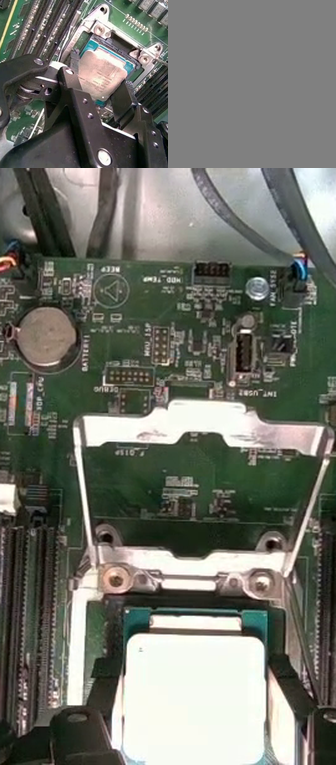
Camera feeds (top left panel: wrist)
The cpu at <101, 73> lies at a distance from point <81, 66> of about 1.8cm.
The camera sees the cpu at <101, 73> at a depth of 14.4cm.
From the lens, the dark square socket at <120, 41> is about 14.3cm away.
